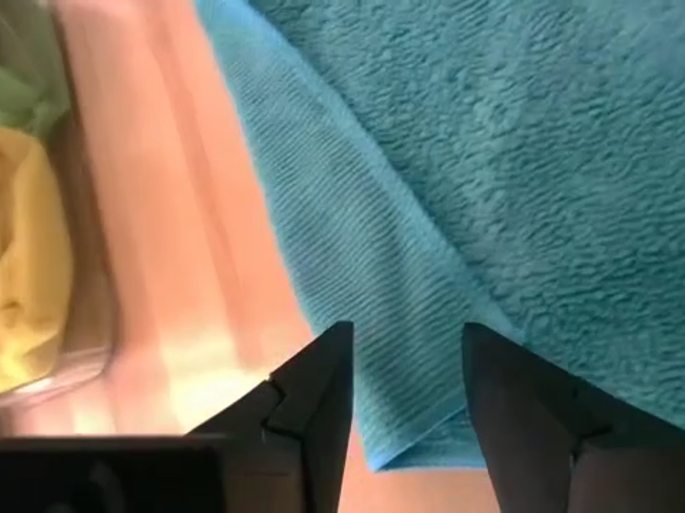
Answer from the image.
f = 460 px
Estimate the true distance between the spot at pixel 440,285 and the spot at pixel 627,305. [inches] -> 1.7 in
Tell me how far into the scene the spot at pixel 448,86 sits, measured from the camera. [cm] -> 12.1 cm
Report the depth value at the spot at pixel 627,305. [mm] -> 97 mm
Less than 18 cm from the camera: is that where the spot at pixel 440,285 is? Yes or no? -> Yes
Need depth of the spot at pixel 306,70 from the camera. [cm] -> 14.7 cm
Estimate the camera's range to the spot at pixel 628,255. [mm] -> 96 mm
